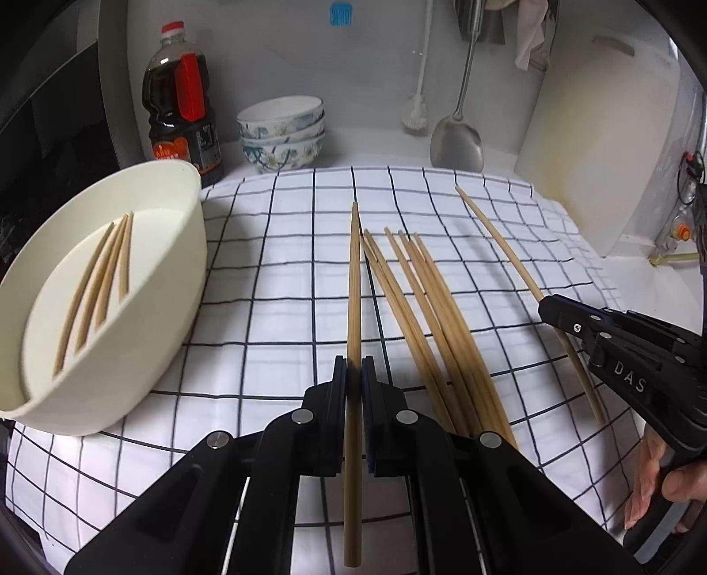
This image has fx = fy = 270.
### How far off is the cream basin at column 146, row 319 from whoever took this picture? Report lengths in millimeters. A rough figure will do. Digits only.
109

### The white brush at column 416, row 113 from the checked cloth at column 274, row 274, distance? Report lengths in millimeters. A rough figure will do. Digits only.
350

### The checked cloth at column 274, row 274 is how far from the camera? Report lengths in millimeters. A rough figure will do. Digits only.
217

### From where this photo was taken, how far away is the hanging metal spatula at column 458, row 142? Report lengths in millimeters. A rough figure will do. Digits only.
327

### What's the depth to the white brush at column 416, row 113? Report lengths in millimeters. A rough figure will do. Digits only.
355

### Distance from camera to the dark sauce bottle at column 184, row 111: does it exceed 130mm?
Yes

